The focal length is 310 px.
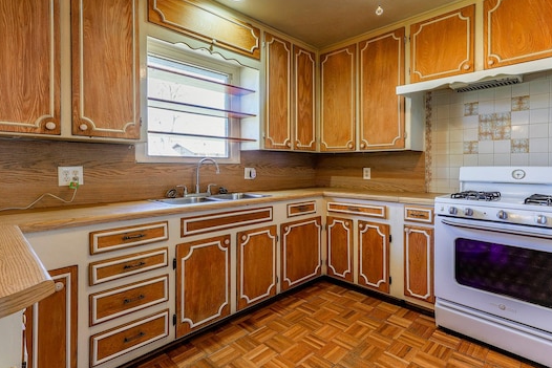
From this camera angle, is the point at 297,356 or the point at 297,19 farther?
the point at 297,19

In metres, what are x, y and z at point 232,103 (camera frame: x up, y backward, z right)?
(0.73, -2.82, -0.39)

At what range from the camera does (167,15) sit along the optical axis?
6.76ft

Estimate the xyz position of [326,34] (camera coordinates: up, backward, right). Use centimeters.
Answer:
(140, -283, 48)

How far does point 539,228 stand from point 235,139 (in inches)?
82.7

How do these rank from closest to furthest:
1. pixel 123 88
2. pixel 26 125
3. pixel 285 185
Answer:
pixel 26 125, pixel 123 88, pixel 285 185

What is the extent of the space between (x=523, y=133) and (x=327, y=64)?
5.88ft

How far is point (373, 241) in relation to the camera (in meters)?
2.46

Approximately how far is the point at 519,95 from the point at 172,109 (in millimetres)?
2575

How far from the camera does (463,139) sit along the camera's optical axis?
2470 millimetres

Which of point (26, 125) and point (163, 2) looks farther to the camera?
point (163, 2)

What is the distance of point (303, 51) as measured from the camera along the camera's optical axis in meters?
3.02

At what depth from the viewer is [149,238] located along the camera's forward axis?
174cm

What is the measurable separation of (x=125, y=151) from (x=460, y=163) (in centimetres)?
255

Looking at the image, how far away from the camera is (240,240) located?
7.12 ft

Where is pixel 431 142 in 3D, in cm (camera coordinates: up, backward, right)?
(37, -264, 137)

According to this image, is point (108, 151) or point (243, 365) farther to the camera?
point (108, 151)

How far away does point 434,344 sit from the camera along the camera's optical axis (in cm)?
188

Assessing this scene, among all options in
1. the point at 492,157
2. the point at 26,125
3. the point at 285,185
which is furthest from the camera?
the point at 285,185

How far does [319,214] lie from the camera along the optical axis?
2.76m

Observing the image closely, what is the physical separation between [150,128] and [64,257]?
1114mm

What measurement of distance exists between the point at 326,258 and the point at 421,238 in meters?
0.90

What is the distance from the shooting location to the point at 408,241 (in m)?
2.25
